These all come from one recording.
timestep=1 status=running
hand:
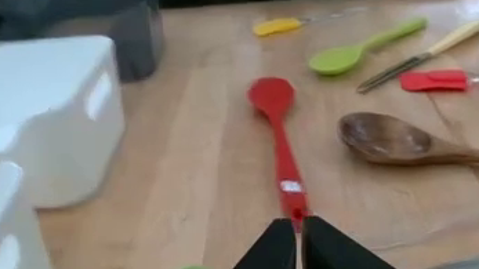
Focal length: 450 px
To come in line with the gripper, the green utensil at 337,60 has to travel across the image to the left.
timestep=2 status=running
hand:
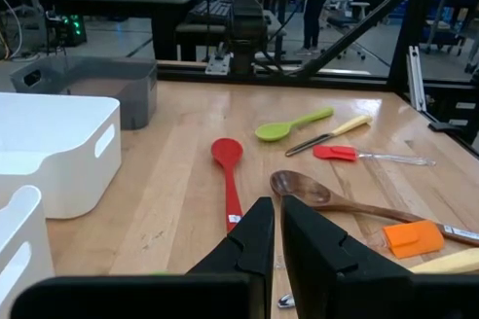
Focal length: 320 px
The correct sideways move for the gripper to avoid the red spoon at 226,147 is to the right.
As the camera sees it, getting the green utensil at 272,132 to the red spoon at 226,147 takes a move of 6.7 centimetres to the left, 2.3 centimetres down and 5.0 centimetres back.
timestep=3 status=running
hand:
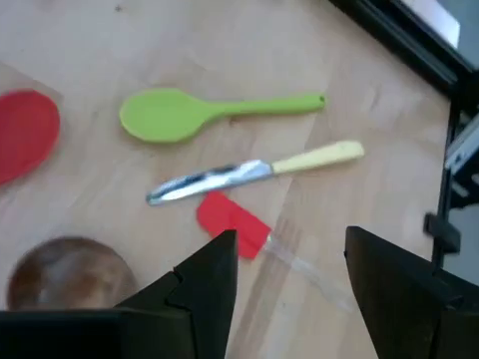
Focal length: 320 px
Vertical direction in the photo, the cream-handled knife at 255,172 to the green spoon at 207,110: up.
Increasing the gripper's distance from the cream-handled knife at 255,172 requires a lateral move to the right.
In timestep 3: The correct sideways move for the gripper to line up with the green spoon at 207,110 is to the left.
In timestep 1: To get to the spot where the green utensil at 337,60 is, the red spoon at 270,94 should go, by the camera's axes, 7.2 centimetres to the right, 4.3 centimetres up and 5.0 centimetres forward.
